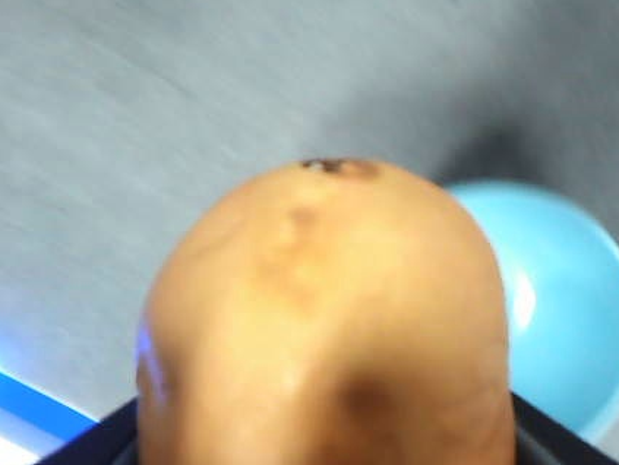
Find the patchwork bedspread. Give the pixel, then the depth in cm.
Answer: I can't see the patchwork bedspread here.
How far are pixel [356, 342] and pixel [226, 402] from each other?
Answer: 1.7 centimetres
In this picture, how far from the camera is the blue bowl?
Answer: 28.6 centimetres
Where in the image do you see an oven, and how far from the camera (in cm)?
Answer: There isn't an oven in this view.
